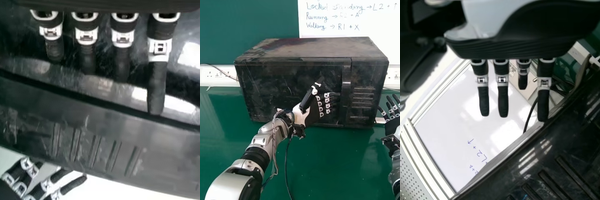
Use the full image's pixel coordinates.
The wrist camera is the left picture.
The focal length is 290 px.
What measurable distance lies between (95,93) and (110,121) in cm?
2.2

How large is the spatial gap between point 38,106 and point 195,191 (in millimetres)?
157

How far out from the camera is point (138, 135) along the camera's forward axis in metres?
0.20

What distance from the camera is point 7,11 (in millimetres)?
174

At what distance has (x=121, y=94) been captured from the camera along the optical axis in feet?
0.62

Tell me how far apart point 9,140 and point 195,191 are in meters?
0.17

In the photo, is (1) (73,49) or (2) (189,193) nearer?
(1) (73,49)

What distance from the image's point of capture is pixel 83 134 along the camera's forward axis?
0.22 meters

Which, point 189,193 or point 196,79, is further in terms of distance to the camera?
point 189,193

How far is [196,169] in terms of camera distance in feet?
0.74

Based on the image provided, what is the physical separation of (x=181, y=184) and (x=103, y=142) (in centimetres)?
8.3

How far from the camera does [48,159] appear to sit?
250 millimetres

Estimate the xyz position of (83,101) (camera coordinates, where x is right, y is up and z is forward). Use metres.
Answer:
(-0.011, -0.001, 0.193)

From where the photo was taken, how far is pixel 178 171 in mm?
229

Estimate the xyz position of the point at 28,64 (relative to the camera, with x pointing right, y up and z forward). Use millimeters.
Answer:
(-50, 24, 192)

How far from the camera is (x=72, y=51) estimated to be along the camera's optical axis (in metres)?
0.18
